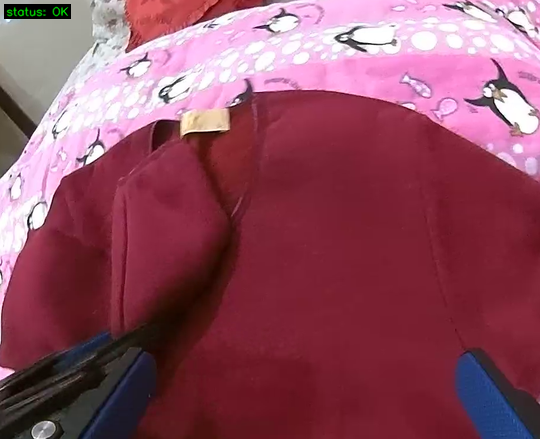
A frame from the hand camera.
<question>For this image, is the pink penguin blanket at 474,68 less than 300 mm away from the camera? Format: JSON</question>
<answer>{"answer": true}</answer>
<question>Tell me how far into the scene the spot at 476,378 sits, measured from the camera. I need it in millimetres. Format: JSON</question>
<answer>{"answer_mm": 88}</answer>
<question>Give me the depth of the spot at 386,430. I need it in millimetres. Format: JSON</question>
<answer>{"answer_mm": 148}</answer>
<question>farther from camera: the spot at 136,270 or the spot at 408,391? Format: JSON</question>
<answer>{"answer": "spot at 136,270"}</answer>
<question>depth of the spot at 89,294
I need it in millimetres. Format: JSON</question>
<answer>{"answer_mm": 247}</answer>
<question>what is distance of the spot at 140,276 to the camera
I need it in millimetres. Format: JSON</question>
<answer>{"answer_mm": 201}</answer>
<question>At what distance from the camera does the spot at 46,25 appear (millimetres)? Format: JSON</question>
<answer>{"answer_mm": 1131}</answer>
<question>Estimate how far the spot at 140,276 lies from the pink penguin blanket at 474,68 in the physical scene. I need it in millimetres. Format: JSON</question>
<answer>{"answer_mm": 257}</answer>
